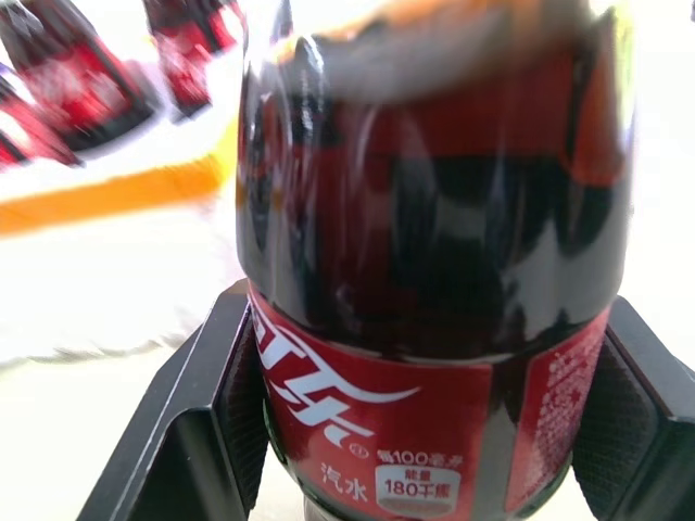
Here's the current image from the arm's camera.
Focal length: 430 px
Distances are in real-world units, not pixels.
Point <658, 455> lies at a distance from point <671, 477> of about 4 millimeters.
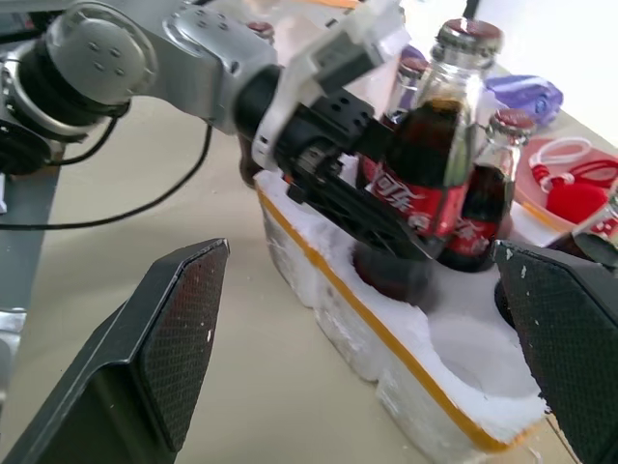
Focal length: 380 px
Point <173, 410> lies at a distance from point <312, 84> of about 165 millimeters.
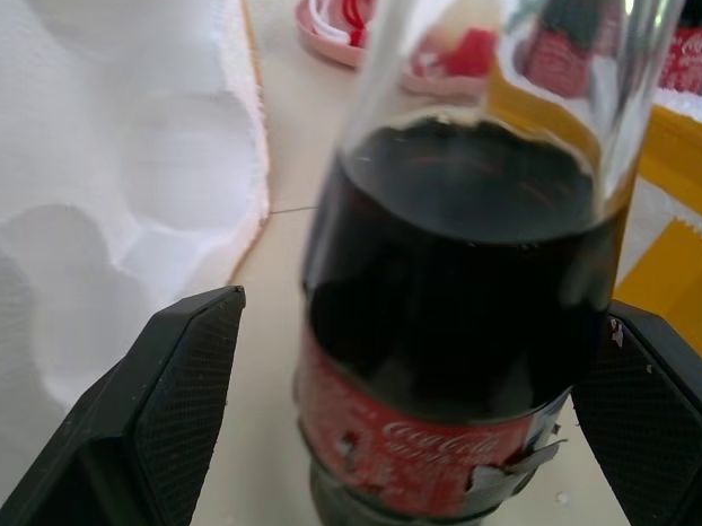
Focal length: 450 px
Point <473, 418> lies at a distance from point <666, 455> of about 28 millimeters.
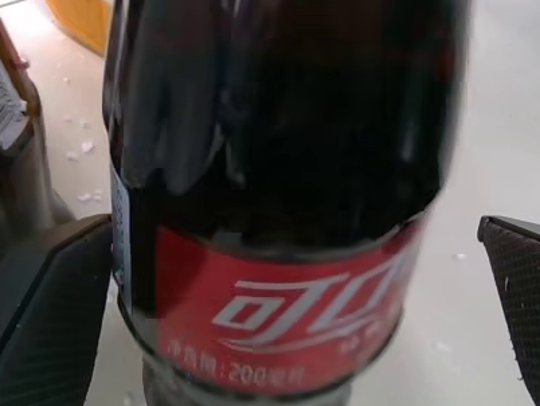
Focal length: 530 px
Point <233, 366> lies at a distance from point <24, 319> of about 35 millimeters.
